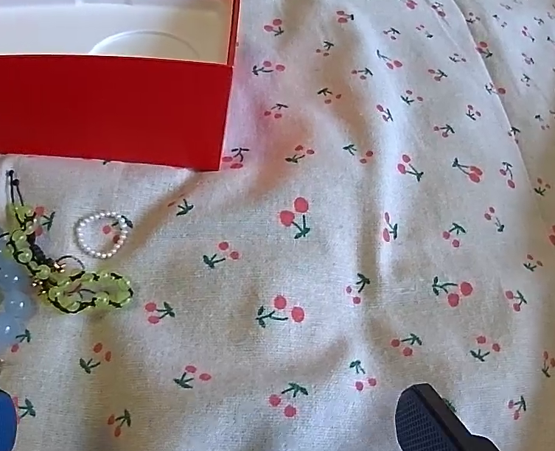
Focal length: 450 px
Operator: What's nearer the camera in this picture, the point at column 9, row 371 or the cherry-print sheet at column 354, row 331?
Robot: point at column 9, row 371
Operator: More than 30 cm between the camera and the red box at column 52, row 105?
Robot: No
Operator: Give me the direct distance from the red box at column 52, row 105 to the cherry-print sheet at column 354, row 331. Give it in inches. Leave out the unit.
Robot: 6
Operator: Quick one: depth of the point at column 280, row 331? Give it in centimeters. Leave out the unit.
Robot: 16
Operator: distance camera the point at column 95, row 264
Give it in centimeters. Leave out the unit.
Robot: 17
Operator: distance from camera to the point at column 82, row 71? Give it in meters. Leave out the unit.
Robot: 0.15
